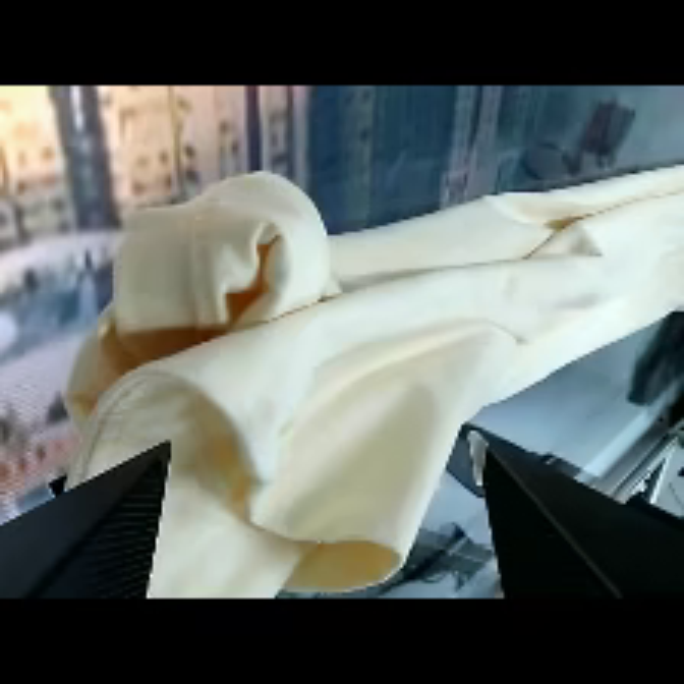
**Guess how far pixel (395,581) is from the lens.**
The depth is 53.1 centimetres.

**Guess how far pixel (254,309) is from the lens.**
The depth is 21.3 centimetres.

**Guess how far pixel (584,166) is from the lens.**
The depth is 45.1 centimetres.

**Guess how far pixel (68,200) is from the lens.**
The depth is 21.0 centimetres.

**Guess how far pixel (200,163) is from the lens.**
The depth is 23.9 centimetres.

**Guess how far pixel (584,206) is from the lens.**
The depth is 38.6 centimetres.

